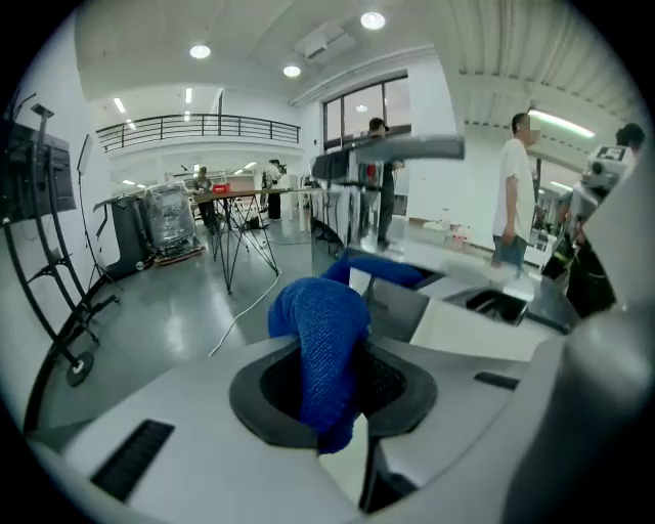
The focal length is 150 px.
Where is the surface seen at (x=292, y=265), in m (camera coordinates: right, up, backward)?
(-0.379, -0.075, -1.601)

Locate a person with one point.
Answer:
(514, 194)

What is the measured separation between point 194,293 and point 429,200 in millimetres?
5040

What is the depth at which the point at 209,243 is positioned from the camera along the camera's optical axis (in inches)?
89.57

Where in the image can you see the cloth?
[318, 323]

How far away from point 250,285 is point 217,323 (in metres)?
0.460

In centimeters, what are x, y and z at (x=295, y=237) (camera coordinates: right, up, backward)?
(-53.7, 33.6, -247.6)

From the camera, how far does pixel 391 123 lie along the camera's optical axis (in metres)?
3.712

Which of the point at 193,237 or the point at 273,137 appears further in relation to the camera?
the point at 273,137

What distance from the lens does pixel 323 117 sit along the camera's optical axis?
16.505ft

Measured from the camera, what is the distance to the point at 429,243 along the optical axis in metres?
2.582

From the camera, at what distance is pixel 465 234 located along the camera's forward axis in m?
3.246

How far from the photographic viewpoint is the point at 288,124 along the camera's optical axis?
17.109 feet

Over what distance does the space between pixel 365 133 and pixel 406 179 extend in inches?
88.06

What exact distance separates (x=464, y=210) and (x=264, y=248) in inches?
181.42

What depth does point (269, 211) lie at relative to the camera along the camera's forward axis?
3.813 metres

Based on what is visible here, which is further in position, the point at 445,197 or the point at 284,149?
the point at 284,149

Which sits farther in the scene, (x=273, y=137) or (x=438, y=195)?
(x=273, y=137)

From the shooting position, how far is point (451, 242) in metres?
2.809
